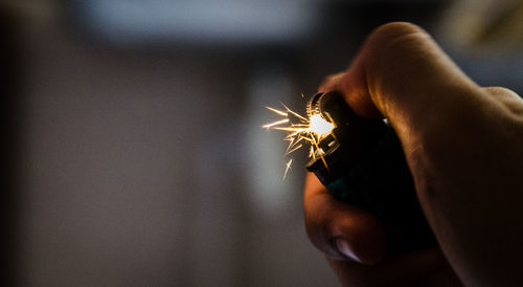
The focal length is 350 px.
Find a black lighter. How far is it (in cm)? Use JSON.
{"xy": [369, 173], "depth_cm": 10.8}
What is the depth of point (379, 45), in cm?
10.0
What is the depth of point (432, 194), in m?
0.086
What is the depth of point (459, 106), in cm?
8.2
